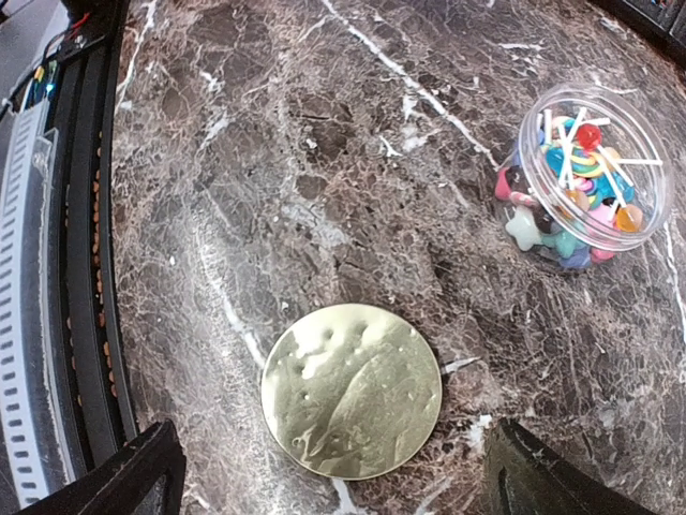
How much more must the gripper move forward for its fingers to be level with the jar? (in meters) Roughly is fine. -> 0.09 metres
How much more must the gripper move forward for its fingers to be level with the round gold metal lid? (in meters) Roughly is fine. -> 0.06 metres
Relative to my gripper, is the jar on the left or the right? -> right
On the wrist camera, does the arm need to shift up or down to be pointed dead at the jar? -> up
